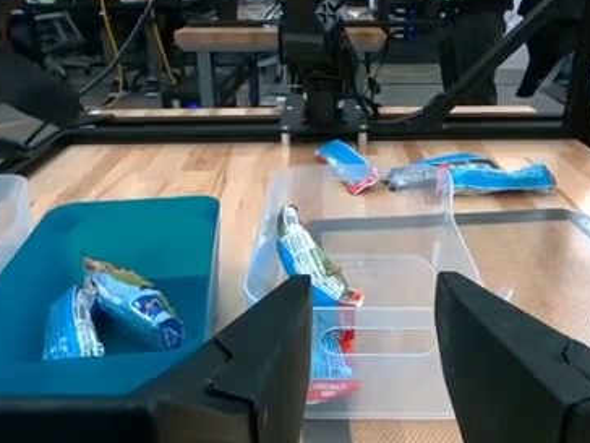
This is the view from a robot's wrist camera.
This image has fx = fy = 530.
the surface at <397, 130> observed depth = 74.9 centimeters
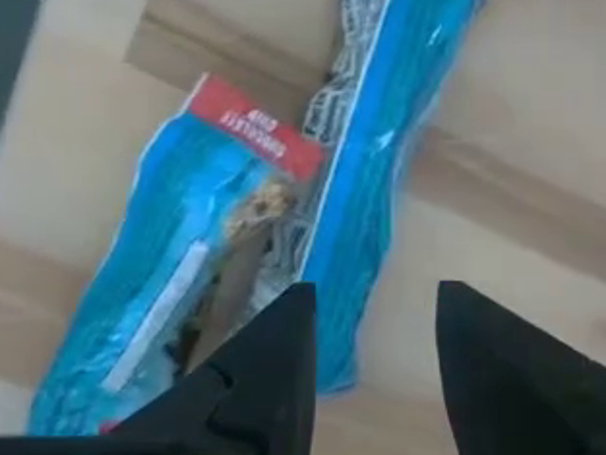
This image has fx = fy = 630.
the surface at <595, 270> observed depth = 18.9 centimeters
